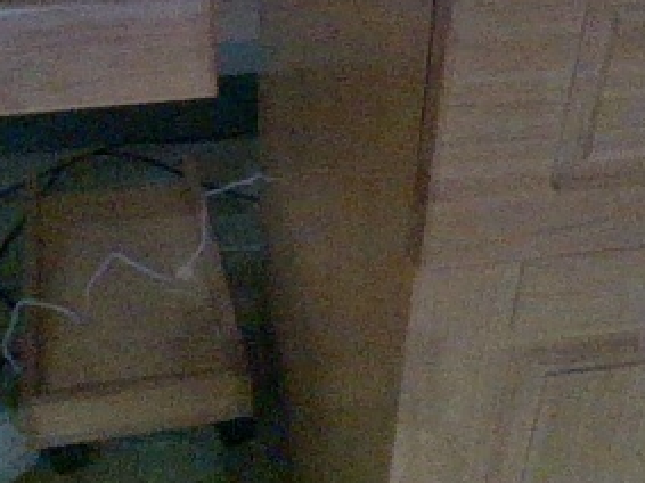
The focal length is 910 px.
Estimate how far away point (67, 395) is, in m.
0.980
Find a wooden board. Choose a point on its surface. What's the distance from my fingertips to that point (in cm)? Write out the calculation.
Where the fingertips would meet: at (327, 349), depth ≈ 10.0 cm
Wooden board: at (151, 361), depth ≈ 102.2 cm
Forward = object depth - fingertip depth = 102.2 - 10.0 = 92.2 cm
Right of the fingertips ≈ -12.6 cm
Down from the fingertips ≈ 22.1 cm
Distance = √(forward² + right² + down²) = √(92.2² + (-12.6)² + 22.1²) = 95.6 cm
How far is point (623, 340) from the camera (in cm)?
50.7
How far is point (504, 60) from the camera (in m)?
0.390
